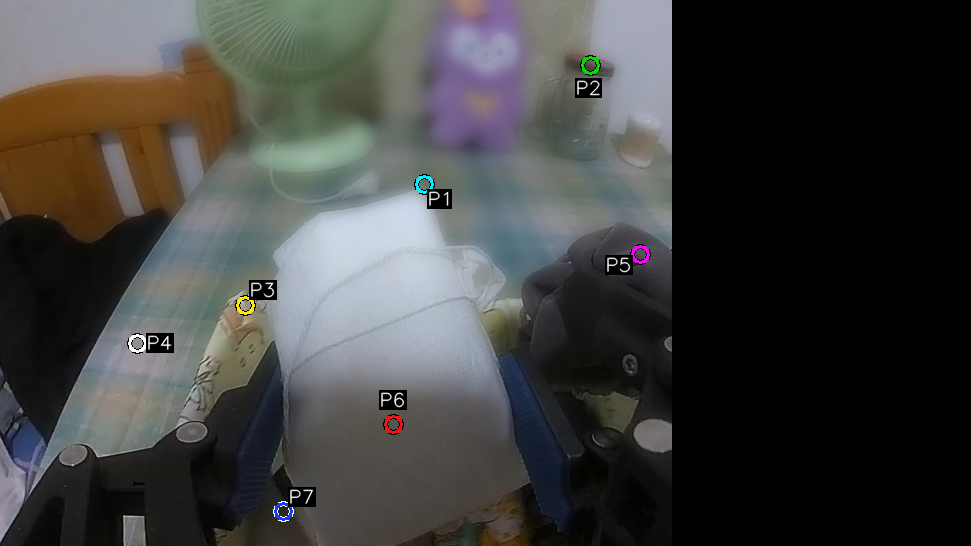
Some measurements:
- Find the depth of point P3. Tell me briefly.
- That's 212 millimetres.
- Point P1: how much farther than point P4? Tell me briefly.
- 156 millimetres.
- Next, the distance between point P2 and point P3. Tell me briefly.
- About 509 millimetres.
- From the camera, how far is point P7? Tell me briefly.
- Point P7 sits about 214 millimetres away.
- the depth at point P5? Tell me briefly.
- It's roughly 93 millimetres from the lens.
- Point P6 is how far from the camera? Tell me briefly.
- 95 millimetres or so.
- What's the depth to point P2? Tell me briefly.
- 426 millimetres from the camera.
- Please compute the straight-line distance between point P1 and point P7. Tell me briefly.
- Around 381 millimetres, point to point.
